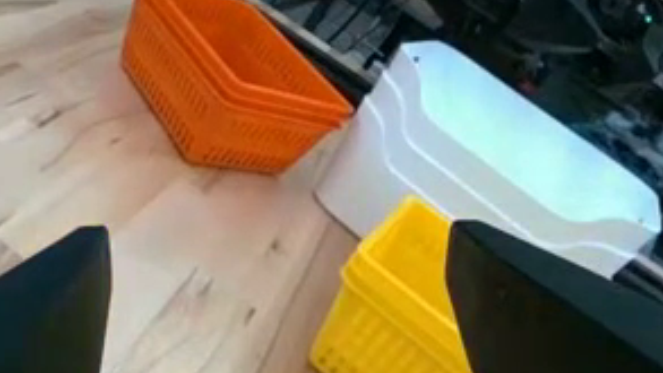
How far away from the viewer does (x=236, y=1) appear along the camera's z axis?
0.551 meters

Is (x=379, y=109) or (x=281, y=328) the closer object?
(x=281, y=328)

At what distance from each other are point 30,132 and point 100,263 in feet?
1.064

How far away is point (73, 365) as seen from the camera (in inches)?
3.35

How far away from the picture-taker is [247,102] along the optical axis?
442 mm

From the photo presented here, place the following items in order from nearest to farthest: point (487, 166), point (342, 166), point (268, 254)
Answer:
point (268, 254)
point (487, 166)
point (342, 166)

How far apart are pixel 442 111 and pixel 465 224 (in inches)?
16.15

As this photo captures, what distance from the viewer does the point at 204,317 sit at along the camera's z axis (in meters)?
0.357

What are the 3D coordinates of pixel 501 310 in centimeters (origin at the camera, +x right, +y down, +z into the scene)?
(2.0, 1.5, 9.5)

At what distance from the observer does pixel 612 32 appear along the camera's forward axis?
537mm

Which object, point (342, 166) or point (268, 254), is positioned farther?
point (342, 166)

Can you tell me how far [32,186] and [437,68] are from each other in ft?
0.983

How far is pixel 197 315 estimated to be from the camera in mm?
356

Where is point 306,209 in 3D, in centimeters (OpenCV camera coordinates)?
(-1.9, 1.5, 51.7)

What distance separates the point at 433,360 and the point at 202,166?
0.664 feet

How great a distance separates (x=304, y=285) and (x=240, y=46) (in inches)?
8.47

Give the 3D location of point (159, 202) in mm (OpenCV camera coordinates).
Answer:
(-99, 9, 413)

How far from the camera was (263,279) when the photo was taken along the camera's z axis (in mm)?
416

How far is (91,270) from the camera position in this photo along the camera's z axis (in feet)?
0.295

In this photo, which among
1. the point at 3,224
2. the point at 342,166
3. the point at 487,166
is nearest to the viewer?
the point at 3,224

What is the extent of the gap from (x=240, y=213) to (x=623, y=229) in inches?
9.01

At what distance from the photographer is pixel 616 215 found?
47.4 cm
